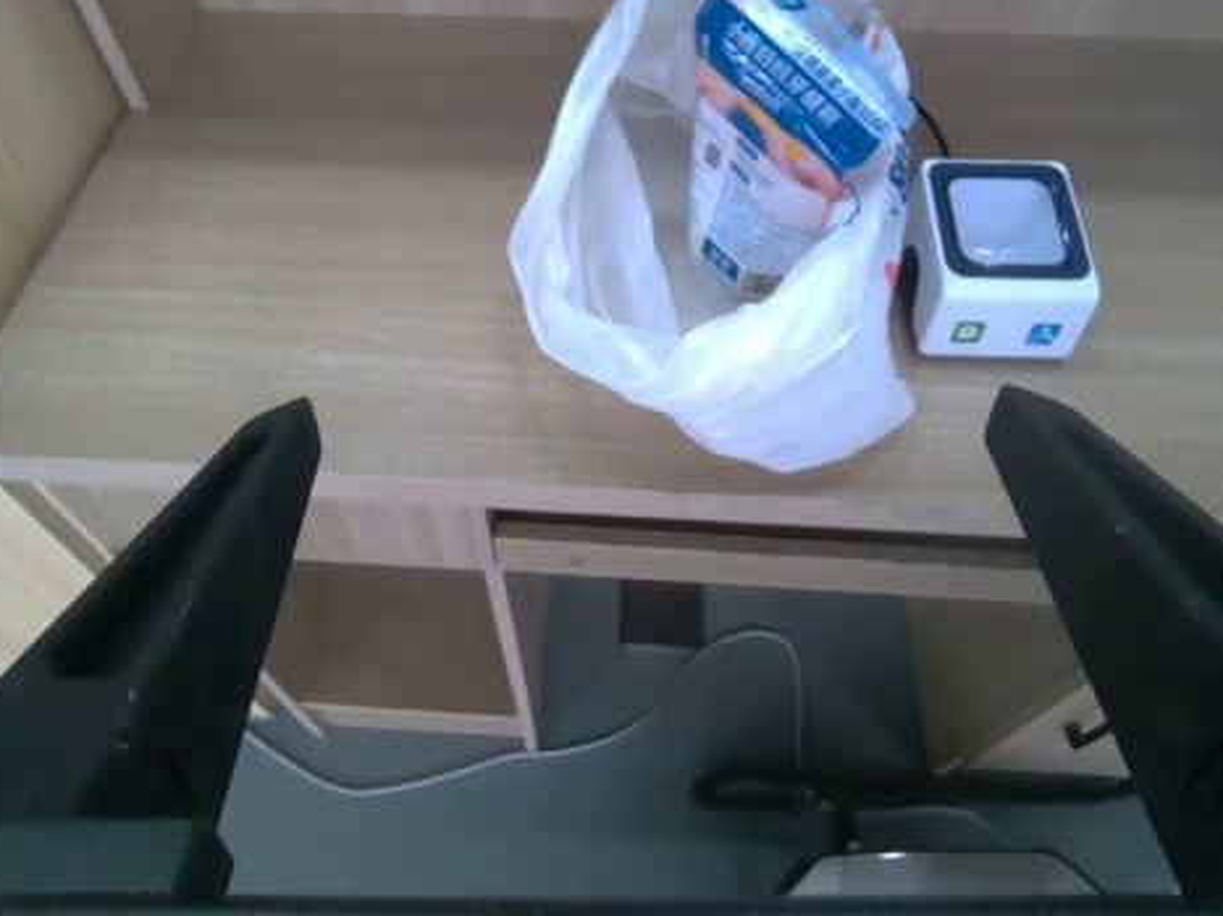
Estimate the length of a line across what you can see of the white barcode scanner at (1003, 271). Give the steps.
True span ≈ 12.3 cm
Edges: (1001, 354), (1006, 160)
Span in pixels = √((1006 - 1001)² + (354 - 160)²) = 194 px
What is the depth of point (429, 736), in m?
1.114
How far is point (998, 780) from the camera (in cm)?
106.5
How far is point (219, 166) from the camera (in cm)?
63.3
